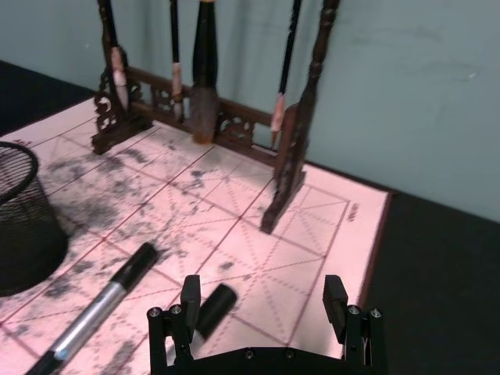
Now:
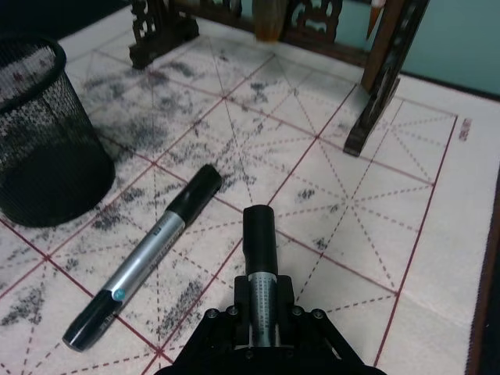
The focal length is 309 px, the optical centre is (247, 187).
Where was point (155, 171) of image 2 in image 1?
[104, 246]
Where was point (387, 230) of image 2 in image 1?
[285, 294]
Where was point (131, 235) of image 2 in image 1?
[78, 302]
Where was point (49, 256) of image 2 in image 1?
[2, 323]
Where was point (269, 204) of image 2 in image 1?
[196, 273]
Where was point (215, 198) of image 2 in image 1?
[152, 269]
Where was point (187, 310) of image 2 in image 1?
[119, 365]
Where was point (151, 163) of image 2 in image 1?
[101, 239]
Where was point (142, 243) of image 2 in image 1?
[87, 309]
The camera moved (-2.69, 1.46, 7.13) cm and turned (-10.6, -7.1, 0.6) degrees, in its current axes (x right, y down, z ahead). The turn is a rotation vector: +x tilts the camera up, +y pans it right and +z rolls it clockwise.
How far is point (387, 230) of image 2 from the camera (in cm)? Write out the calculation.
Match in image 1: (285, 294)
Lens distortion: small
Corrected for the turn = (285, 294) rotated by (10.6, 7.1, -0.6) degrees = (323, 234)
Parallax in x = 323 − 387 = -64 px
Pixels from centre = 323 − 247 = 76 px
Depth = (focal length × move right − pixels from centre × move ahead) ÷ parallax = (309 × (-2.69) − 76 × 7.13) ÷ (-64) = (-831.21 − 541.88) ÷ (-64) = -1373.09 ÷ (-64) = 21.5 cm
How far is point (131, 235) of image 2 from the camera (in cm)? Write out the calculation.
Match in image 1: (78, 302)
Lens distortion: small
Corrected for the turn = (78, 302) rotated by (10.6, 7.1, -0.6) degrees = (132, 237)
Parallax in y = 237 − 235 = 2 px, too small to triangulate
Depth by eye ≈ 21.2 cm
